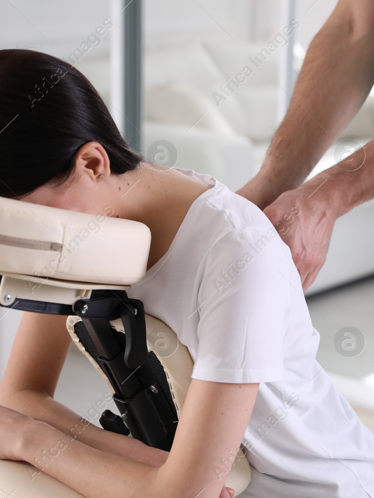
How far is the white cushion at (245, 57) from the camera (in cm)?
275.2
